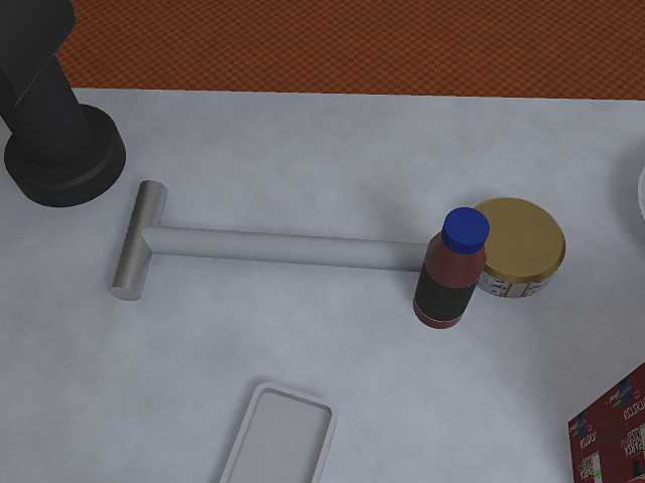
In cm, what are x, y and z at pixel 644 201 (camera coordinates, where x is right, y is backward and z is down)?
(27.9, -53.8, -3.4)

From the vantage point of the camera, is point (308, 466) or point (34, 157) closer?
point (308, 466)

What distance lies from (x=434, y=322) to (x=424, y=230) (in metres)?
0.096

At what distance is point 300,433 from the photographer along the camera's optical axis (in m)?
0.461

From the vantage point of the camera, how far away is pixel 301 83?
1.683m

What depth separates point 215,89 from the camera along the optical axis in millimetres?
1675

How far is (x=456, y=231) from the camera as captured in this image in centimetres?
40.9

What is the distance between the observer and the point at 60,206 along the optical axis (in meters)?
0.568

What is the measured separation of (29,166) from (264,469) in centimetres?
34.5

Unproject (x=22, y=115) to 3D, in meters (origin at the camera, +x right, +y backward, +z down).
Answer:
(-0.246, -0.495, -0.104)

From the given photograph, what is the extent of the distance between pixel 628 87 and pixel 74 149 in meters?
1.560

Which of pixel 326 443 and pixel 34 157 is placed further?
pixel 34 157

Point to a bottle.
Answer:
(452, 269)

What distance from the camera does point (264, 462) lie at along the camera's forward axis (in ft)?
1.478

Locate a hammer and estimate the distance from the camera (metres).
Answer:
(241, 247), 0.523 metres

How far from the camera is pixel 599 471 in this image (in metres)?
0.404

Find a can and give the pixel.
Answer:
(519,248)

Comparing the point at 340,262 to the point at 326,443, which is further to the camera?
the point at 340,262

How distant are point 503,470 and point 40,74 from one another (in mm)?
464

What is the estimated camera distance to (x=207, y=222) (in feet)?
1.851
